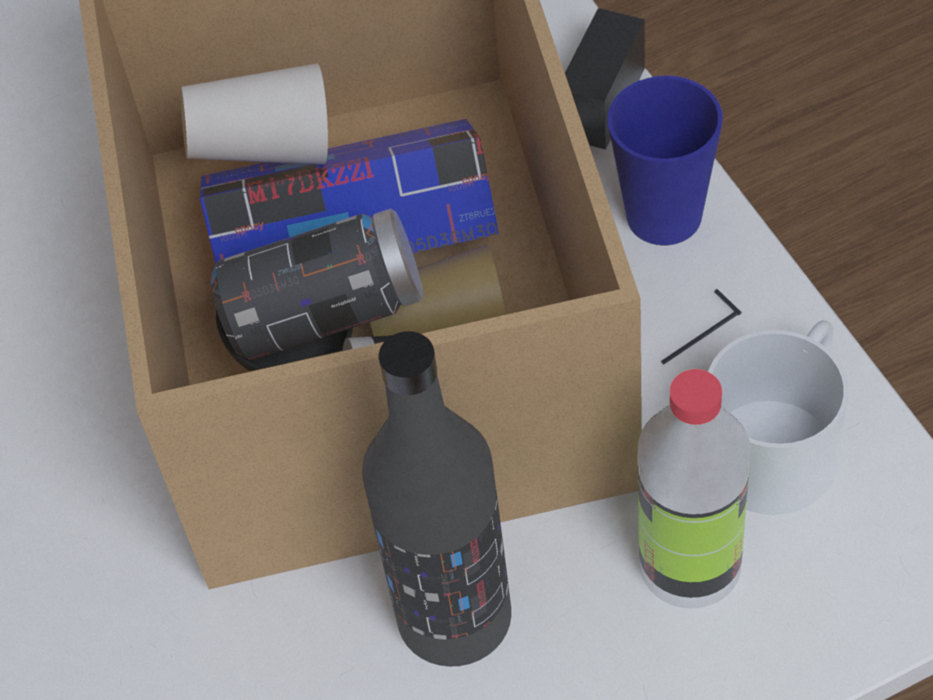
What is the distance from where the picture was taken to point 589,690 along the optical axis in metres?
1.24

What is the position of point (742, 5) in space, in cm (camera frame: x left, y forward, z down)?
(-39.0, 275.0, -48.8)

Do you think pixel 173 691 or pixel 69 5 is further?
pixel 69 5

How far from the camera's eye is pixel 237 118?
1.33 m

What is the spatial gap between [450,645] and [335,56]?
1.601ft

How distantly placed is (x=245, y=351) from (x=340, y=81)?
1.054 feet

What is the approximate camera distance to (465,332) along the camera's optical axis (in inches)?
44.63

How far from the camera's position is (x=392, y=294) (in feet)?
4.10

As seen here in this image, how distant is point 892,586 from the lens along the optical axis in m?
1.26

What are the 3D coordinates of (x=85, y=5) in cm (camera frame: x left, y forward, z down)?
(25.7, 131.3, -23.3)

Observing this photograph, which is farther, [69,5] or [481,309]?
[69,5]

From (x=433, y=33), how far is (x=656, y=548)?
0.47 m

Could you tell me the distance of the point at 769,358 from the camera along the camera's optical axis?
1302 millimetres

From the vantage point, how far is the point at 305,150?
1352mm

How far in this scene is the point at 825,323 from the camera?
51.09 inches

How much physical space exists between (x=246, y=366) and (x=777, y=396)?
1.200 ft

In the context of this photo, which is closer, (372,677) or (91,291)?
(372,677)
